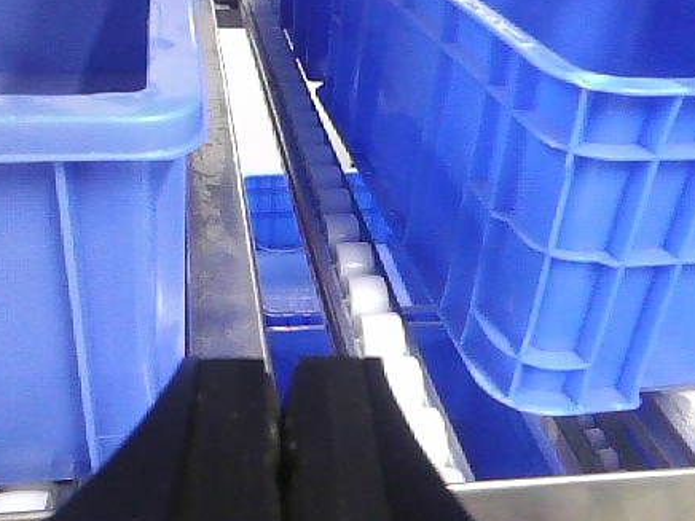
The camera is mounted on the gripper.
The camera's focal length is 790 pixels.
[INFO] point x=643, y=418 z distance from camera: 41 centimeters
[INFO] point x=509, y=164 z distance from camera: 34 centimeters
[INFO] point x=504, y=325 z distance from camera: 36 centimeters
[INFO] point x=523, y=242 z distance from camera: 34 centimeters
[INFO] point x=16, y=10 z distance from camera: 59 centimeters
